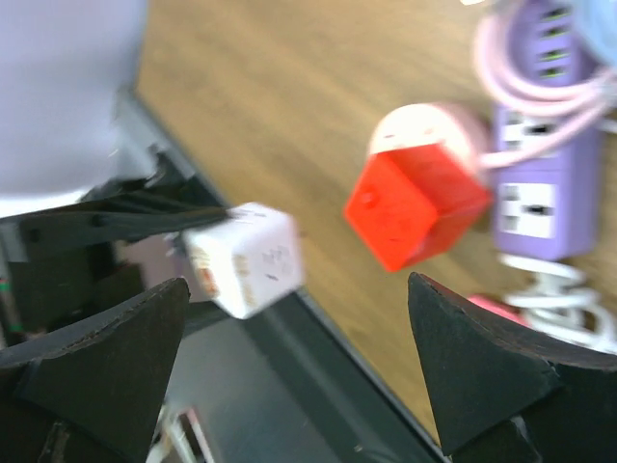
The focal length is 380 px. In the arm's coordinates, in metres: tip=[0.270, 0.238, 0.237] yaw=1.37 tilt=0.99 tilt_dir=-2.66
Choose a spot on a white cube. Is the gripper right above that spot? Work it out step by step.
White cube: at (245, 258)
Spot straight below the gripper: (440, 239)
Gap right in the picture ≈ -0.081 m
Gap up in the picture ≈ -0.008 m
Picture right, in the arm's axes = (cos(yaw), sin(yaw)) = (cos(1.37), sin(1.37)) = (0.199, 0.980)
Picture up, in the arm's axes = (-sin(yaw), cos(yaw)) = (-0.980, 0.199)
Move = gap right * picture right + gap up * picture up = -0.081 * (0.199, 0.980) + (-0.008) * (-0.980, 0.199) = (-0.008, -0.081) m
New position = tip + move = (0.270, 0.238) + (-0.008, -0.081) = (0.262, 0.157) m
Length of the move = sqrt((-0.008)^2 + (-0.081)^2) = 0.081 m
Lined up (within 0.02 m)? 0.081 >= 0.02, so no
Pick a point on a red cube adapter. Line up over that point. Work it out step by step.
Red cube adapter: at (415, 202)
Spot straight below the gripper: (440, 239)
Gap right in the picture ≈ -0.007 m
Gap up in the picture ≈ 0.025 m
Picture right, in the arm's axes = (cos(yaw), sin(yaw)) = (cos(1.37), sin(1.37)) = (0.199, 0.980)
Picture up, in the arm's axes = (-sin(yaw), cos(yaw)) = (-0.980, 0.199)
Move = gap right * picture right + gap up * picture up = -0.007 * (0.199, 0.980) + 0.025 * (-0.980, 0.199) = (-0.026, -0.002) m
New position = tip + move = (0.270, 0.238) + (-0.026, -0.002) = (0.244, 0.236) m
Length of the move = sqrt((-0.026)^2 + (-0.002)^2) = 0.026 m
Lined up to begin with (within 0.02 m)? 0.026 >= 0.02, so no
